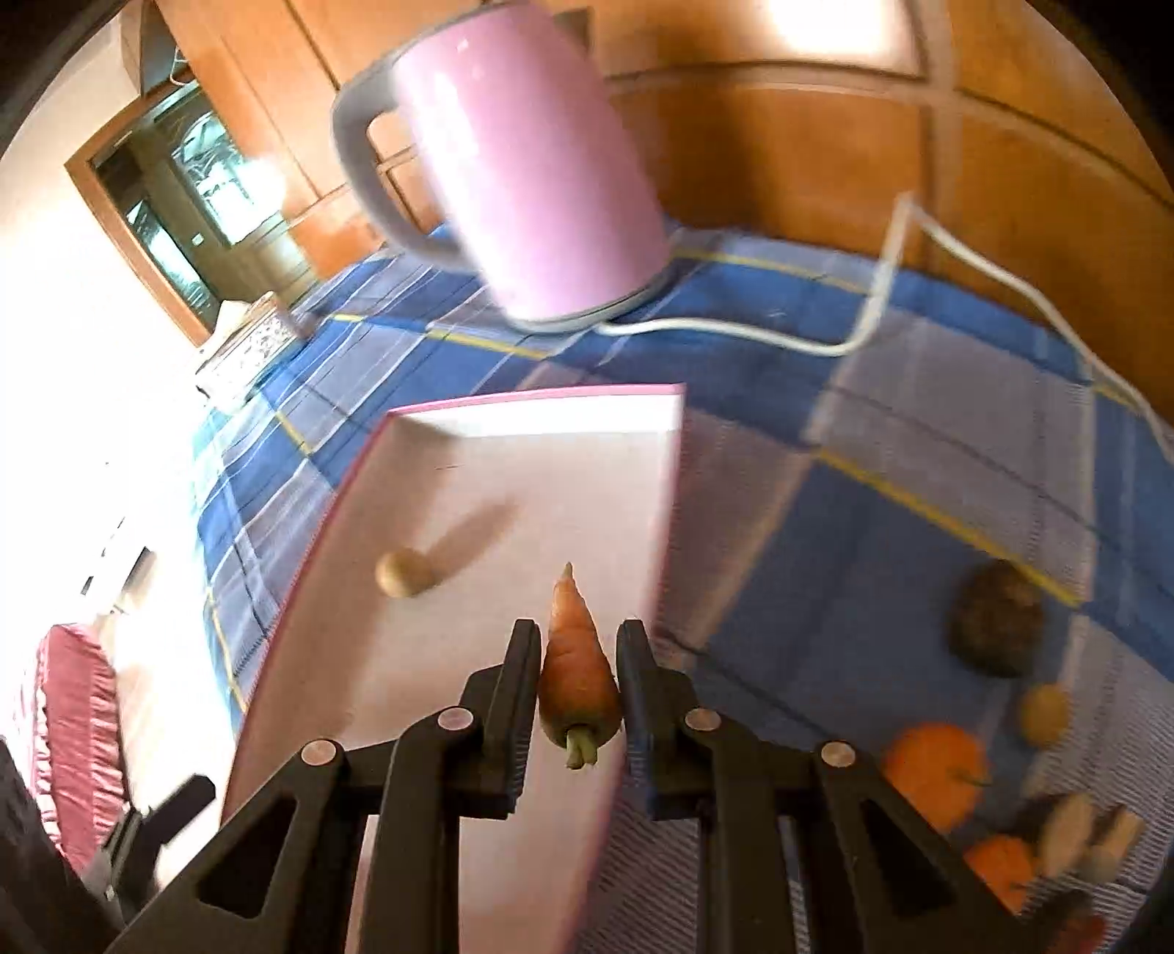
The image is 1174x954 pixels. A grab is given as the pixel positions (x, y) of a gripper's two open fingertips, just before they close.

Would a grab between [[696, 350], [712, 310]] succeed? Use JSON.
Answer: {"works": true}

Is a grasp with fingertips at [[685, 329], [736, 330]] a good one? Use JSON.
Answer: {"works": false, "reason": "too_narrow"}

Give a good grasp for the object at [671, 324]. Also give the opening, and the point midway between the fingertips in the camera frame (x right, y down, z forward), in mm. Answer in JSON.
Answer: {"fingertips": [[697, 350], [710, 310]], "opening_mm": 44, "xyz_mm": [79, -114, 255]}

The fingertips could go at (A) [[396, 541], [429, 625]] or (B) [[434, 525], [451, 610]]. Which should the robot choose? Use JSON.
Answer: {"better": "A", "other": "slips"}

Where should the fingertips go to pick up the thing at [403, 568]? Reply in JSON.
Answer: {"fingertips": [[406, 545], [415, 619]]}

